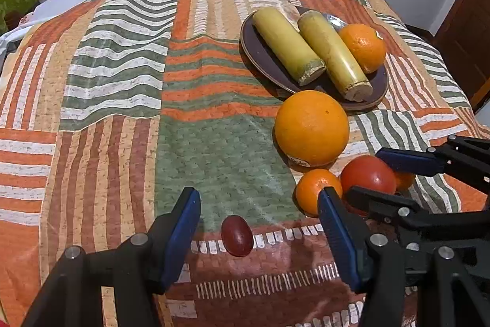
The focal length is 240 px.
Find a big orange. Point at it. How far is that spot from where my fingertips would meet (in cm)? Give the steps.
Where the fingertips would meet: at (260, 193), depth ≈ 13.1 cm
Big orange: at (311, 122), depth ≈ 17.9 cm
Forward = object depth - fingertip depth = 17.9 - 13.1 = 4.8 cm
Right of the fingertips ≈ 3.8 cm
Down from the fingertips ≈ -4.1 cm
Straight-line distance = sqrt(forward^2 + right^2 + down^2) = sqrt(4.8^2 + 3.8^2 + (-4.1)^2) = 7.4 cm
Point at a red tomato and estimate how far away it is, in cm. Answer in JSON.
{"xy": [368, 172], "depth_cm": 16.4}
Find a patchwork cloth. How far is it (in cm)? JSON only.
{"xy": [133, 99], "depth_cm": 20.4}
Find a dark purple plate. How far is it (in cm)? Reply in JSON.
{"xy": [258, 52], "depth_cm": 25.7}
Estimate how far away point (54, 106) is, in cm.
18.4
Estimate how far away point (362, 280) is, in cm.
6.1
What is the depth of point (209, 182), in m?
0.17
